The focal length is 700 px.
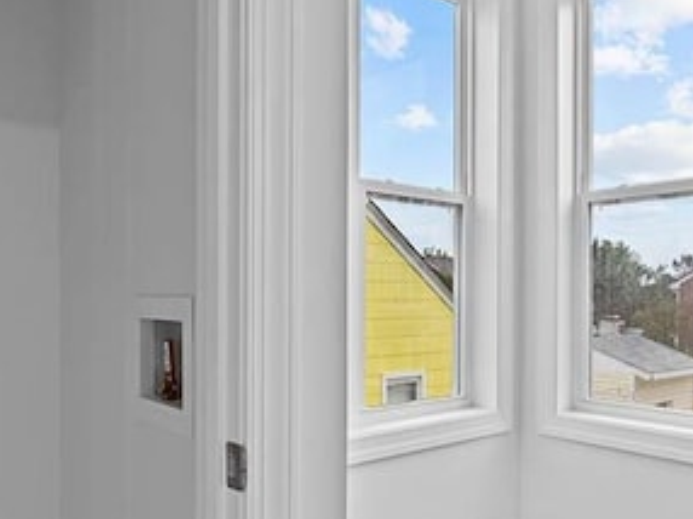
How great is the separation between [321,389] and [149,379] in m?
0.40

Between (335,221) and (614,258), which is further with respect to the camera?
(614,258)

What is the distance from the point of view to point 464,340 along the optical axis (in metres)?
2.84

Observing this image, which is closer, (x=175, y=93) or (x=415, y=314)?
(x=175, y=93)

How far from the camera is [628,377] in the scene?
2.73 m

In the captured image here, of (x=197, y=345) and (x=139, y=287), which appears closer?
(x=197, y=345)

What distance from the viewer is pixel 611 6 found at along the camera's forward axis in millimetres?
2908

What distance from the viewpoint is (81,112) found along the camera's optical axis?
4.94ft

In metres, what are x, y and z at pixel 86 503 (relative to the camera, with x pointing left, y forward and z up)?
(0.56, 1.40, -0.52)

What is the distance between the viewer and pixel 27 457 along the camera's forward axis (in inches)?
59.3

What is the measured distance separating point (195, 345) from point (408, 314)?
5.37 ft

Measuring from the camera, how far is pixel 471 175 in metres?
2.89

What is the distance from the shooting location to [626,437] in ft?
8.36

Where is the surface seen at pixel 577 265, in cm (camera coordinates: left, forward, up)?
(-93, 289, -4)

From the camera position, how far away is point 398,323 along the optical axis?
2583 millimetres

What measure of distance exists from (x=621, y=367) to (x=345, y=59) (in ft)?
7.01

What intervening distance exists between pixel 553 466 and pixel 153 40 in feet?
7.48

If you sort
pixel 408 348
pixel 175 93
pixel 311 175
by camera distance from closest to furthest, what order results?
1. pixel 311 175
2. pixel 175 93
3. pixel 408 348

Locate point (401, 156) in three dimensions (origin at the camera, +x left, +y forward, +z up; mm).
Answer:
(-194, 2636, 361)

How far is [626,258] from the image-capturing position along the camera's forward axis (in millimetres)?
2779

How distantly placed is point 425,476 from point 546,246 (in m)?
1.05

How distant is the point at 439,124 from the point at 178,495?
203 centimetres

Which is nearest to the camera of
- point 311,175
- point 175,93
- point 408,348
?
point 311,175
